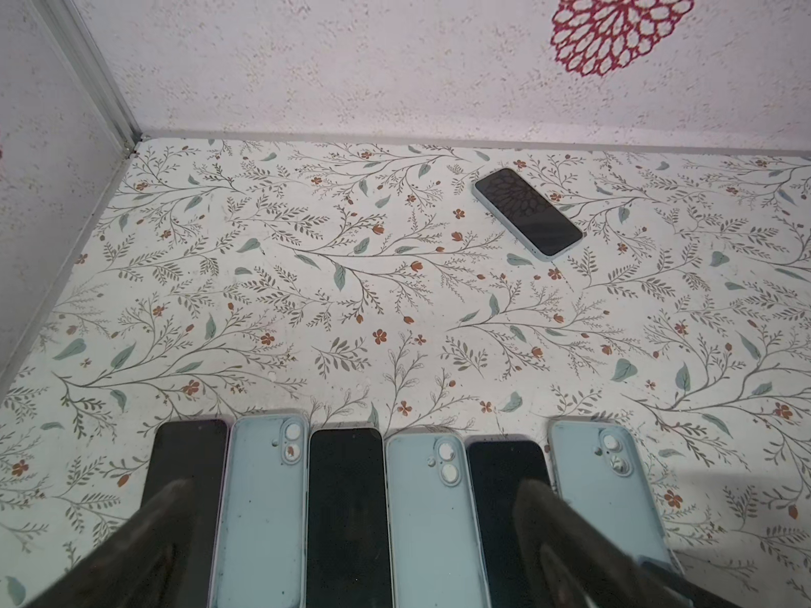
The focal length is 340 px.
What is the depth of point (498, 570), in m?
0.282
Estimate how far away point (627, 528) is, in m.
0.301
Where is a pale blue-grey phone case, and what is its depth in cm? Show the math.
Pixel: (437, 564)
Edge pixels: (390, 527), (475, 521)
Size in the image = sqrt((475 - 390)**2 + (527 - 521)**2) = 85 px
Actual size ~ 7.5 cm
Depth = focal length * actual size / size in the image = 340 * 7.5 / 85 = 30.0 cm
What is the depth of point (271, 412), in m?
0.353
